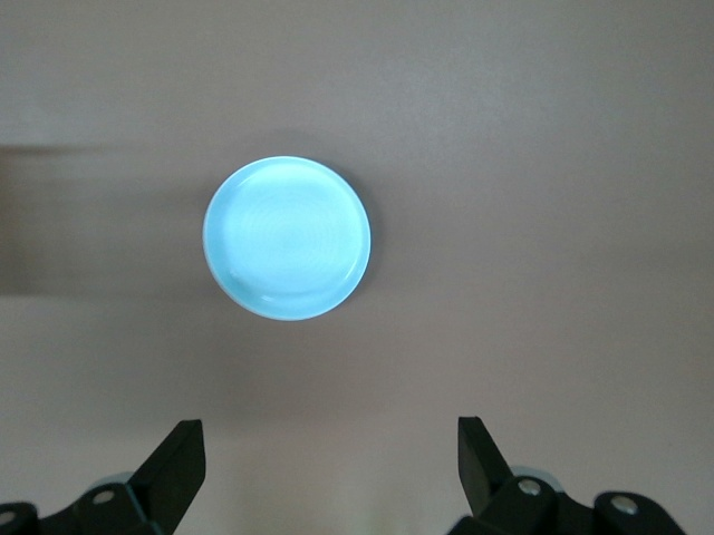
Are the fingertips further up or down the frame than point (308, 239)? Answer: Down.
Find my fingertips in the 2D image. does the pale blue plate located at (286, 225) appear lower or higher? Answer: Higher.
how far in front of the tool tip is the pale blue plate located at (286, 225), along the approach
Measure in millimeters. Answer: 338 millimeters forward.
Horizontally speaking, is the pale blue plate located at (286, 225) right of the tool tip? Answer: Nope.
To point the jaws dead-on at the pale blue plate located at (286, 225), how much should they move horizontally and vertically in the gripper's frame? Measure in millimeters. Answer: 70 millimeters left and 71 millimeters up.
